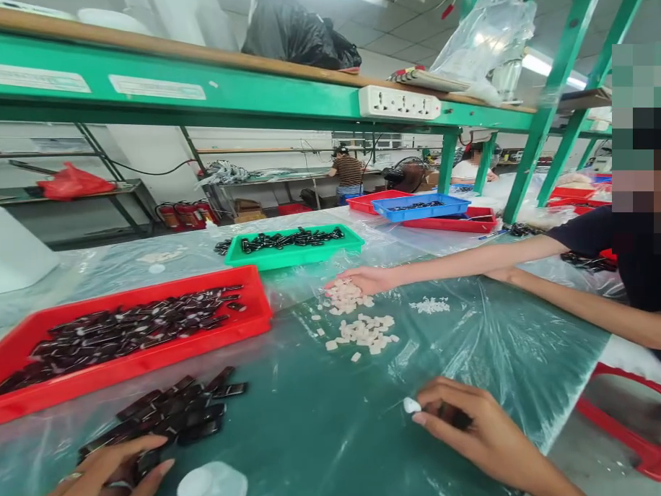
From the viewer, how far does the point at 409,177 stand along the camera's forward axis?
61.29 inches

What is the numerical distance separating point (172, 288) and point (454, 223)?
87.9cm

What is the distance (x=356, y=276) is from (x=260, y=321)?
207 millimetres

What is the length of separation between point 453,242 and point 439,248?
3.02 inches

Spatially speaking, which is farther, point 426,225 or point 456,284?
point 426,225

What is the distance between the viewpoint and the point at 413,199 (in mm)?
1015

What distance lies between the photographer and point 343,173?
8.977ft

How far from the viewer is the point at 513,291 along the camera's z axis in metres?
0.45

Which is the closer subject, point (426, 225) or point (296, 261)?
point (296, 261)

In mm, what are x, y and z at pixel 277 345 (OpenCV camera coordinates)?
(-86, 222, 423)

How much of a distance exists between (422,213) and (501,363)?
0.66 meters

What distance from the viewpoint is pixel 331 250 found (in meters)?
0.68

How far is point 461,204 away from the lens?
31.64 inches

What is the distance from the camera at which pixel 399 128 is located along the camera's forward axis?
66.0cm

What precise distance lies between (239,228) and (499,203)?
1.19m

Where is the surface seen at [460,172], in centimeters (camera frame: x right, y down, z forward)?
(117.6, -91.4, 182.6)

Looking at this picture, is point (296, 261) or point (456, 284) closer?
point (456, 284)

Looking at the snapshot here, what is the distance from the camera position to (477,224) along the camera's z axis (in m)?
0.76

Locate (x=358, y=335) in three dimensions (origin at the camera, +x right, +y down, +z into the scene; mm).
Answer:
(52, 206, 406)

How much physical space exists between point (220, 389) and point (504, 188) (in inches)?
57.53

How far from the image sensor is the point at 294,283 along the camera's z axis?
61.5 cm
